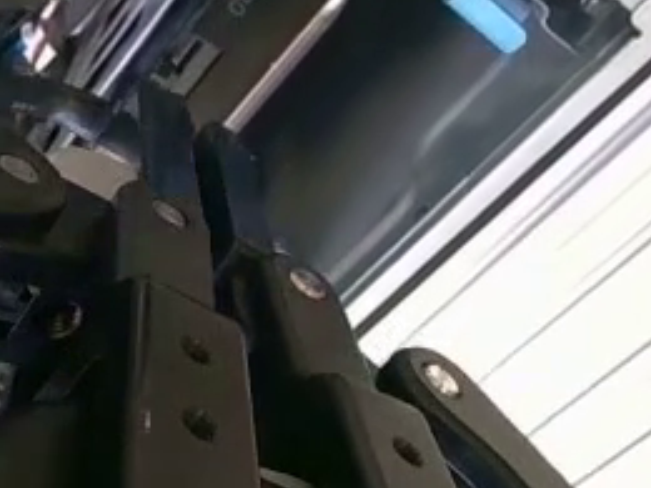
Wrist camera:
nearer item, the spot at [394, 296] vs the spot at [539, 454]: the spot at [539, 454]
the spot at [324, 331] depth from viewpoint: 11.9 cm
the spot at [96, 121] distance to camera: 15.3 cm
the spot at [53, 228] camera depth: 11.1 cm
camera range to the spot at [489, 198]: 20.2 cm
